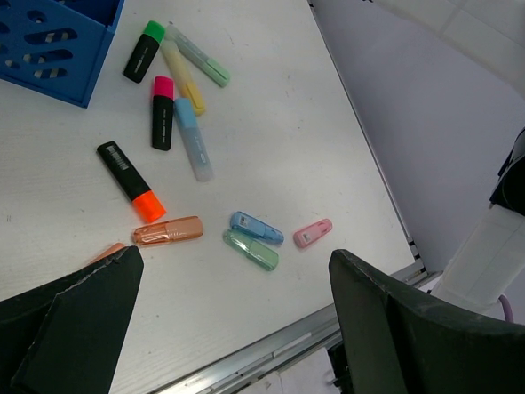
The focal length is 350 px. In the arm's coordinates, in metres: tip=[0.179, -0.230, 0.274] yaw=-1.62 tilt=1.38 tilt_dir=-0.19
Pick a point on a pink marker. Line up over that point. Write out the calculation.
Pink marker: at (313, 231)
Spot straight below the gripper: (89, 325)
Offset right in the picture ≈ 0.291 m
Offset up in the picture ≈ 0.164 m
Picture right, in the arm's axes = (cos(yaw), sin(yaw)) = (cos(-1.62), sin(-1.62)) = (-0.049, -0.999)
Picture up, in the arm's axes = (-sin(yaw), cos(yaw)) = (0.999, -0.049)
Move = offset right * picture right + offset up * picture up = 0.291 * (-0.049, -0.999) + 0.164 * (0.999, -0.049) = (0.150, -0.299) m
Target = tip + move = (0.179, -0.230) + (0.150, -0.299) = (0.329, -0.529) m
Length of the move = sqrt(0.150^2 + (-0.299)^2) = 0.335 m
Already lined up (within 0.02 m)? 0.335 >= 0.02, so no
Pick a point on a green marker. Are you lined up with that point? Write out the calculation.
Green marker: at (250, 250)
Spot straight below the gripper: (89, 325)
Offset right in the picture ≈ 0.179 m
Offset up in the picture ≈ 0.112 m
Picture right, in the arm's axes = (cos(yaw), sin(yaw)) = (cos(-1.62), sin(-1.62)) = (-0.049, -0.999)
Picture up, in the arm's axes = (-sin(yaw), cos(yaw)) = (0.999, -0.049)
Move = offset right * picture right + offset up * picture up = 0.179 * (-0.049, -0.999) + 0.112 * (0.999, -0.049) = (0.103, -0.184) m
Target = tip + move = (0.179, -0.230) + (0.103, -0.184) = (0.282, -0.414) m
Length of the move = sqrt(0.103^2 + (-0.184)^2) = 0.211 m
Lined up (within 0.02 m)? 0.211 >= 0.02, so no
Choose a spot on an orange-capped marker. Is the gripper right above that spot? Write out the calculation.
Orange-capped marker: at (131, 182)
Spot straight below the gripper: (89, 325)
Offset right in the picture ≈ 0.010 m
Offset up in the picture ≈ 0.157 m
Picture right, in the arm's axes = (cos(yaw), sin(yaw)) = (cos(-1.62), sin(-1.62)) = (-0.049, -0.999)
Picture up, in the arm's axes = (-sin(yaw), cos(yaw)) = (0.999, -0.049)
Move = offset right * picture right + offset up * picture up = 0.010 * (-0.049, -0.999) + 0.157 * (0.999, -0.049) = (0.156, -0.018) m
Target = tip + move = (0.179, -0.230) + (0.156, -0.018) = (0.335, -0.248) m
Length of the move = sqrt(0.156^2 + (-0.018)^2) = 0.157 m
Lined up (within 0.02 m)? 0.157 >= 0.02, so no
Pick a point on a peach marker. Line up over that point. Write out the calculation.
Peach marker: at (166, 231)
Spot straight below the gripper: (89, 325)
Offset right in the picture ≈ 0.060 m
Offset up in the picture ≈ 0.109 m
Picture right, in the arm's axes = (cos(yaw), sin(yaw)) = (cos(-1.62), sin(-1.62)) = (-0.049, -0.999)
Picture up, in the arm's axes = (-sin(yaw), cos(yaw)) = (0.999, -0.049)
Move = offset right * picture right + offset up * picture up = 0.060 * (-0.049, -0.999) + 0.109 * (0.999, -0.049) = (0.106, -0.065) m
Target = tip + move = (0.179, -0.230) + (0.106, -0.065) = (0.285, -0.295) m
Length of the move = sqrt(0.106^2 + (-0.065)^2) = 0.124 m
Already lined up (within 0.02 m)? 0.124 >= 0.02, so no
